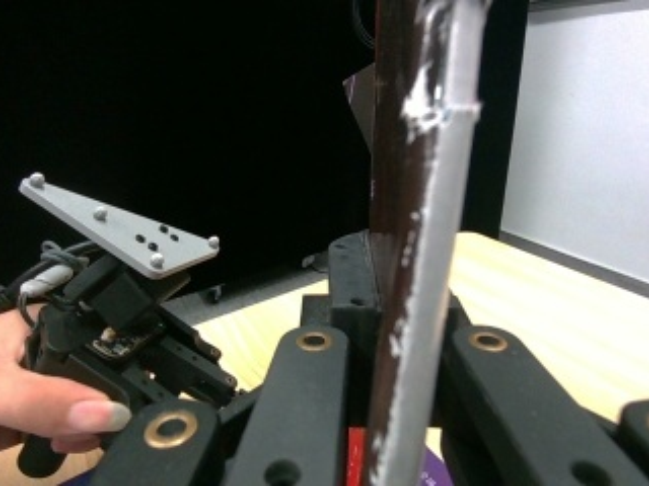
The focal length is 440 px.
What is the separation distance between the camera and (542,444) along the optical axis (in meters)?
0.051

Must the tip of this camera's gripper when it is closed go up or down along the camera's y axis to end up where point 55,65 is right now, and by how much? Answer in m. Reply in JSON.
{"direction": "up", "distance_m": 0.422}

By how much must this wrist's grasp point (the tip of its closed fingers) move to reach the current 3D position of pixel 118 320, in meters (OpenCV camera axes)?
(-0.110, 0.031, 0.101)

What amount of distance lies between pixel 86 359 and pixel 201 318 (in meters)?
1.347

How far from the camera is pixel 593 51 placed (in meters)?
1.330

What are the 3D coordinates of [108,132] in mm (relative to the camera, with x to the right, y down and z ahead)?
(-561, -287, 1154)

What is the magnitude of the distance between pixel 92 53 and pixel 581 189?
5.012 feet

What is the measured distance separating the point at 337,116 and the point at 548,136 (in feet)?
2.475

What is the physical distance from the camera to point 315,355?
68mm

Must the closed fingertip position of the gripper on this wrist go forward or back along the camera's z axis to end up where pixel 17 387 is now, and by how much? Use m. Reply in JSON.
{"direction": "forward", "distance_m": 0.081}

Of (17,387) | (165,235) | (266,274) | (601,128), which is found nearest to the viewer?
(17,387)

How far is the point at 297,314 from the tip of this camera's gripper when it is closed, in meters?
0.345

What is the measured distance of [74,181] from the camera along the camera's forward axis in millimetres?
1158

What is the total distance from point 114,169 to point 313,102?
2.061 feet

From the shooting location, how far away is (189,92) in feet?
3.991

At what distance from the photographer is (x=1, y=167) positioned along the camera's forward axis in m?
1.064

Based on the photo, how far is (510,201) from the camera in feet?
5.797

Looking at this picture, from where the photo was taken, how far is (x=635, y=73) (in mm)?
1248

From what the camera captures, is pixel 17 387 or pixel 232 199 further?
pixel 232 199

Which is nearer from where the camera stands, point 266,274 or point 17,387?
point 17,387

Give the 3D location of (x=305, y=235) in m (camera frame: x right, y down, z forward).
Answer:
(-0.070, -0.026, 1.627)

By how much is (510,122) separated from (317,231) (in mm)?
752

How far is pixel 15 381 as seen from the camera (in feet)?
0.637

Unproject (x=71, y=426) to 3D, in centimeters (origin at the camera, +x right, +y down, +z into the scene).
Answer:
(-10.8, 7.9, 19.1)

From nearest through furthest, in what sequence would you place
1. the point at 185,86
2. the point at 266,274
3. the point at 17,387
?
the point at 17,387
the point at 185,86
the point at 266,274

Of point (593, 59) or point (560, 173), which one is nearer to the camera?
point (593, 59)

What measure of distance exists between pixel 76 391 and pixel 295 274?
1556mm
